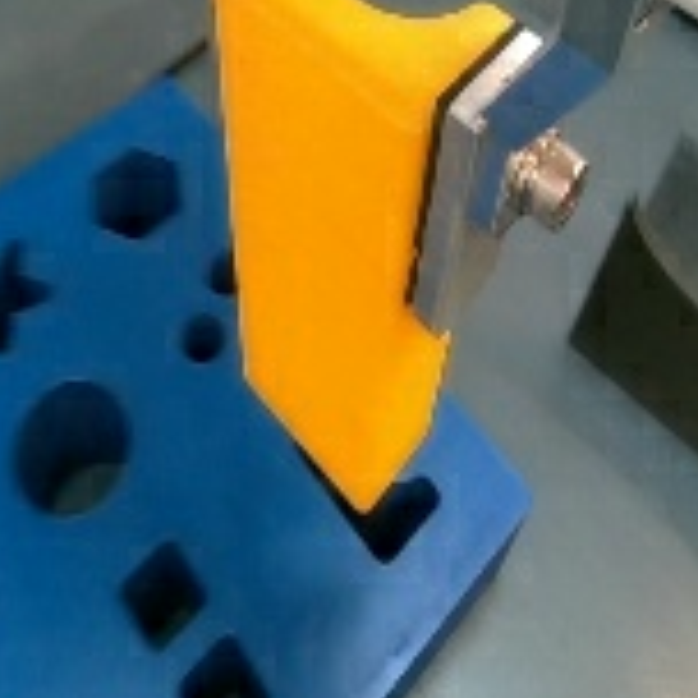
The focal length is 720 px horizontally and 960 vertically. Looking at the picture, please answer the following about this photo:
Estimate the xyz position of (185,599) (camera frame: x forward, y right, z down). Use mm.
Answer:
(273, -63, 72)

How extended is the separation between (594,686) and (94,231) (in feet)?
0.811

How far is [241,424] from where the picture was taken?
0.879 ft

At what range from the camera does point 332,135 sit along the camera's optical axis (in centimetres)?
12.1

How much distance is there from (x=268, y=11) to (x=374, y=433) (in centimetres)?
7.1

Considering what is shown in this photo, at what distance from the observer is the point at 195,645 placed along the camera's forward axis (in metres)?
0.231

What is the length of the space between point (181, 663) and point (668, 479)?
226mm

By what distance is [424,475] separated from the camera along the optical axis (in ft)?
0.873

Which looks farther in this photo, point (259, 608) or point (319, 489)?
point (319, 489)

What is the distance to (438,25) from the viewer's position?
11.8 centimetres

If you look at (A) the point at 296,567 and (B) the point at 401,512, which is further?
(B) the point at 401,512

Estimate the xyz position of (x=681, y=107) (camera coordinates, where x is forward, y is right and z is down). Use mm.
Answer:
(453, 204, -112)

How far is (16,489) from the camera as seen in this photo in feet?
0.811

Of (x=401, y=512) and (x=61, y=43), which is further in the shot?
(x=61, y=43)

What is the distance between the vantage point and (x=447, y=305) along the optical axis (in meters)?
0.129

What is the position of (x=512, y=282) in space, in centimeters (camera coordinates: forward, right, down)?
(37.7, 8.3, -2.6)

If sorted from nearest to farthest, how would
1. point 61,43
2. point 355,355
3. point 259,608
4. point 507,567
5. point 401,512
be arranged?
point 355,355 < point 259,608 < point 401,512 < point 507,567 < point 61,43

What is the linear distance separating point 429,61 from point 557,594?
0.233 m

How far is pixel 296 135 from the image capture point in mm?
128

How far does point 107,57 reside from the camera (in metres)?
0.391

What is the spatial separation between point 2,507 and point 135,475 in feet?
0.152

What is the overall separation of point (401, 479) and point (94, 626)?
0.368 feet

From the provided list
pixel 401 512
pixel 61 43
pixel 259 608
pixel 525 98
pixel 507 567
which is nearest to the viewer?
pixel 525 98
